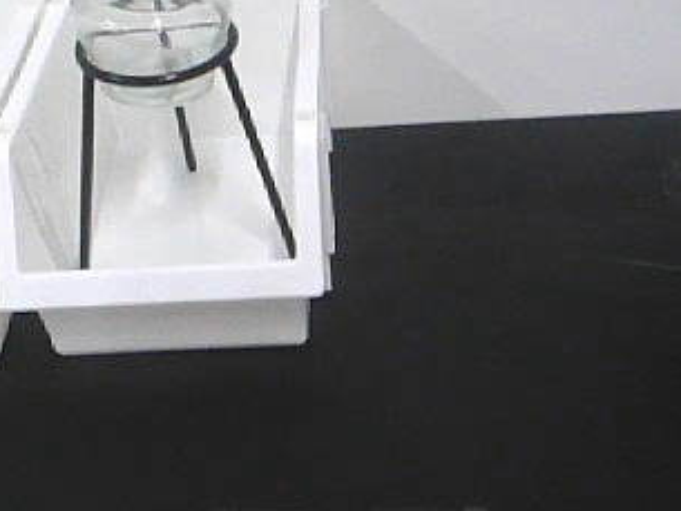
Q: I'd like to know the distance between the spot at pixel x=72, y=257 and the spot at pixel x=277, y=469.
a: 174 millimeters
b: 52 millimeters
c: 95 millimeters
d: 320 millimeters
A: a
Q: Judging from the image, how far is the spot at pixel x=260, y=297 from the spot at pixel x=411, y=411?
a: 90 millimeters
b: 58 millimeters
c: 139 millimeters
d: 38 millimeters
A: a
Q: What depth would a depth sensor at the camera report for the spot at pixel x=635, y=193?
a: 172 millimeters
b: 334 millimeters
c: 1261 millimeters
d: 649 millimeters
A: d
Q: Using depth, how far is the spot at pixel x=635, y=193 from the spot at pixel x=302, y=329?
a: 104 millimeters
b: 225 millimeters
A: b
